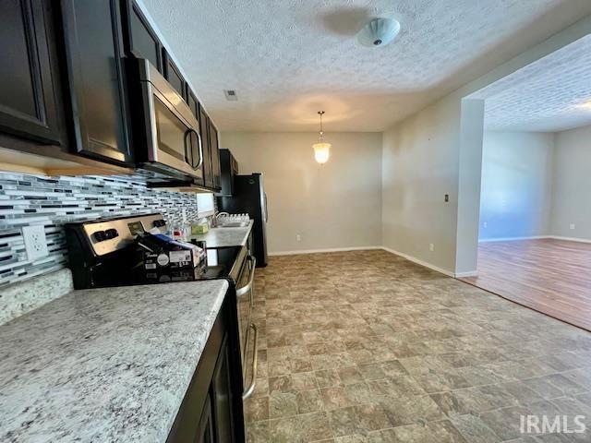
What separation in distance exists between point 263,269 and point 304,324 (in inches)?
73.4

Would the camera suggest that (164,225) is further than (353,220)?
No

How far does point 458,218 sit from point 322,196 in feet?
8.14

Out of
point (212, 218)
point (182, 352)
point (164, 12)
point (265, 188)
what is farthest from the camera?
point (265, 188)

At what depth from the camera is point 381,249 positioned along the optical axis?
5180 mm

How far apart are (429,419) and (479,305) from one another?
1.73 meters

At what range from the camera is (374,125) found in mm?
4570

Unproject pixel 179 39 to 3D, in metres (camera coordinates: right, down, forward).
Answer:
(-0.95, -1.49, 2.00)

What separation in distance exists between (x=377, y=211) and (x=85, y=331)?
206 inches

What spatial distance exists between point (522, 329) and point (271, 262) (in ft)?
11.0

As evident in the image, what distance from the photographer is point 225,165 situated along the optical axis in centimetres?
348

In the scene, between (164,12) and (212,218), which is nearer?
(164,12)

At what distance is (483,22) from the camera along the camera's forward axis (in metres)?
1.88

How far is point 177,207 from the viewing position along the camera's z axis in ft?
7.83

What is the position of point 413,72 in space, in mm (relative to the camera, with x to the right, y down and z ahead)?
(1276, -1617, 2643)

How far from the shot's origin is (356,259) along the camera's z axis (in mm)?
4449

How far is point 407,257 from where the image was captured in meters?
4.40

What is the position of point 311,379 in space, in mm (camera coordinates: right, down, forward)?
(104, 1018, 1566)

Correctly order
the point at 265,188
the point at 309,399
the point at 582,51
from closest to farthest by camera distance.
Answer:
the point at 309,399
the point at 582,51
the point at 265,188

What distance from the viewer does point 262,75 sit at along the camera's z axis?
8.60 ft

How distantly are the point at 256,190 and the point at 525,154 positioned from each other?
21.1ft

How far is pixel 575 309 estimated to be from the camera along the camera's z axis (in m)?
2.34

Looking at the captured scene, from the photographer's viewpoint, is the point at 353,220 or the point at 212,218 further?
the point at 353,220
